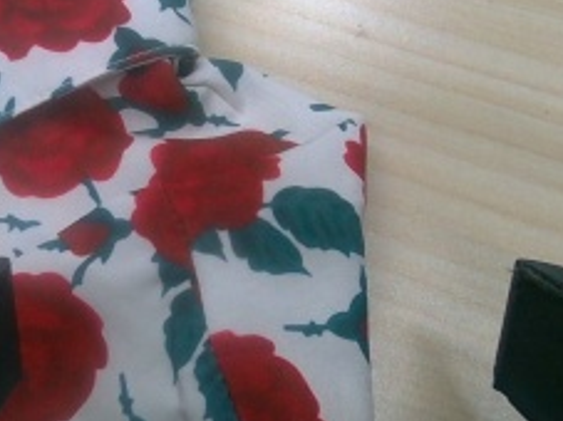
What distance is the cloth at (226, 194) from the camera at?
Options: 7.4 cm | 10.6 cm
10.6 cm
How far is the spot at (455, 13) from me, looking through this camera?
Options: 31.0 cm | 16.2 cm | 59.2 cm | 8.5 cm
16.2 cm
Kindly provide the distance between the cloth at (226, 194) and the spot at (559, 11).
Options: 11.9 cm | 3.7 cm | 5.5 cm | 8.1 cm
11.9 cm
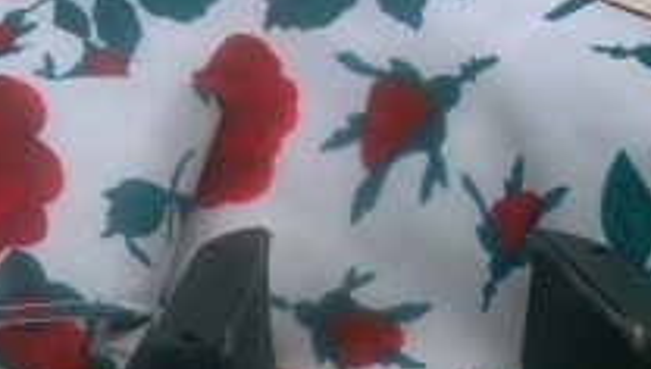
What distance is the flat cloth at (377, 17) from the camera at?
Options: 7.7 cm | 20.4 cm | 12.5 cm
12.5 cm
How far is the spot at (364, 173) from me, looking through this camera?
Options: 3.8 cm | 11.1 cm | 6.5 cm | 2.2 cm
11.1 cm
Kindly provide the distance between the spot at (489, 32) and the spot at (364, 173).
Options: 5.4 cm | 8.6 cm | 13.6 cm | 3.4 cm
3.4 cm
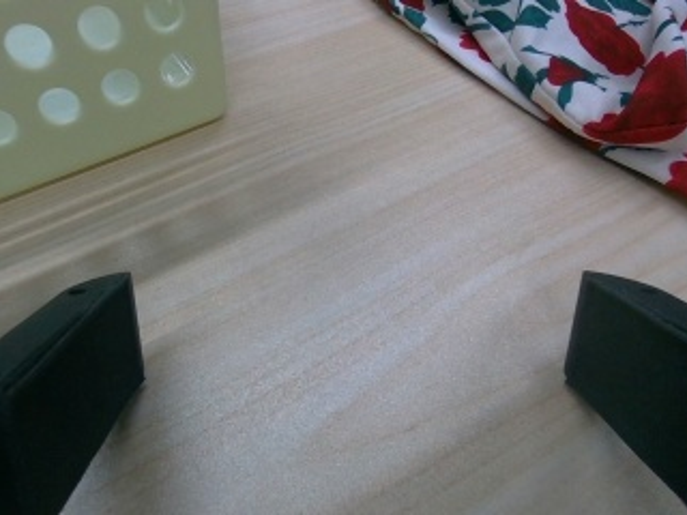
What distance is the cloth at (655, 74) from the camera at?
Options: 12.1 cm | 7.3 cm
12.1 cm
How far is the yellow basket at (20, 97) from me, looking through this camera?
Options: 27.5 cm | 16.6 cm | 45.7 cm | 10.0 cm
10.0 cm
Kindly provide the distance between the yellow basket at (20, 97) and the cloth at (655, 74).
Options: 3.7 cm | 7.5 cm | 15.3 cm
15.3 cm
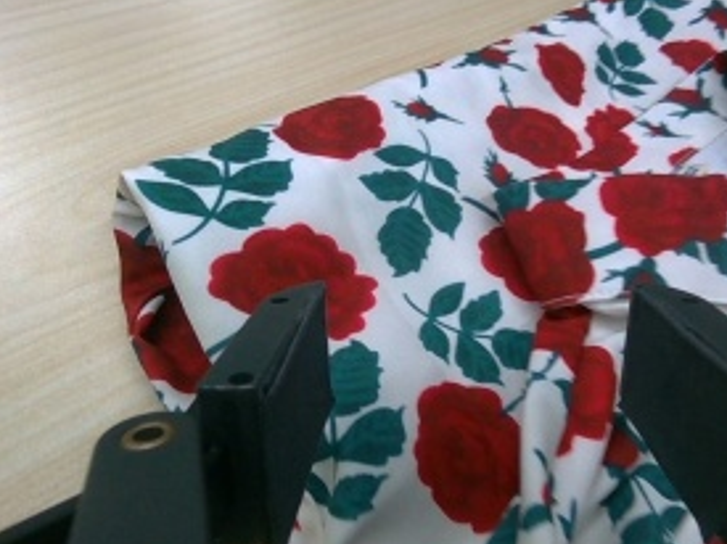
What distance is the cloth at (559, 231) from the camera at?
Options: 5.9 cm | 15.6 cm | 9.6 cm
15.6 cm
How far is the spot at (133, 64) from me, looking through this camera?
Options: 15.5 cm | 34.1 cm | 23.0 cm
23.0 cm
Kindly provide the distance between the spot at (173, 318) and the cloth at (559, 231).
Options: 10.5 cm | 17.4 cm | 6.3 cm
10.5 cm
